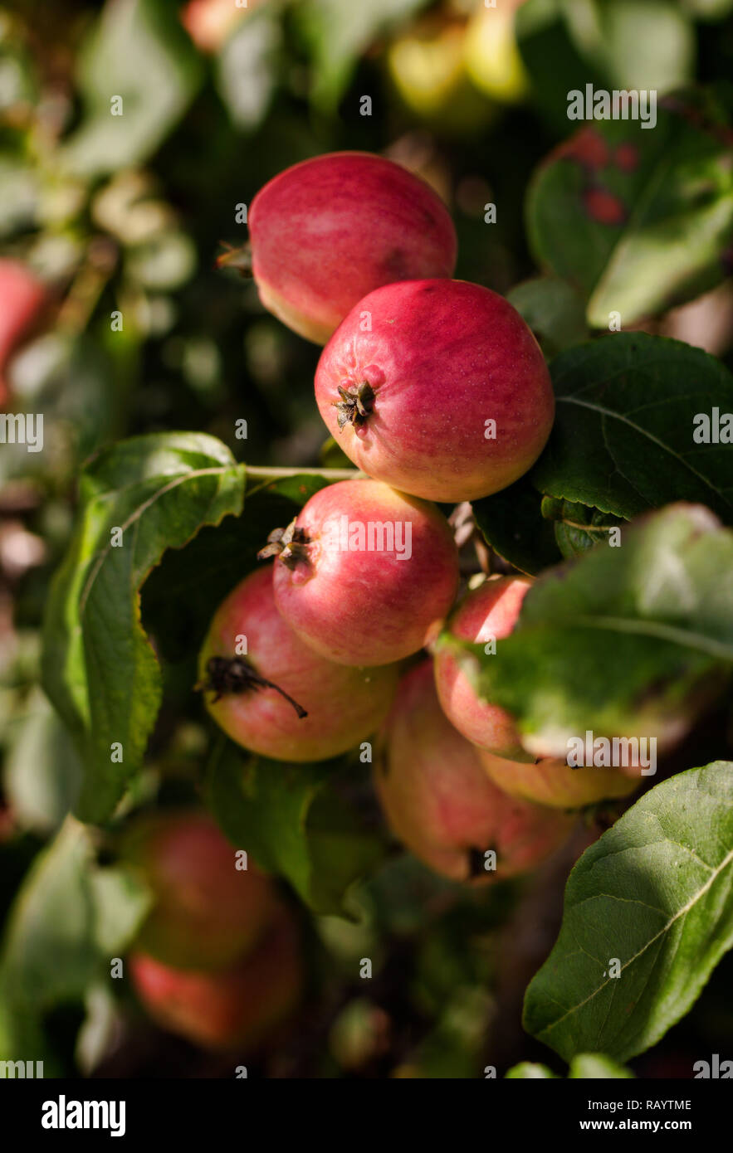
**Question:** Depth to the ripe red apple near (435,390), please.
**Answer:** 0.270 metres

**Question:** What distance is the apple calyx near (239,679) from the camera at?
**Answer:** 0.299 metres

**Question:** How far away does the dark shadowed leaf near (298,822) sit from the point where this was shot?
**Answer:** 0.319 metres

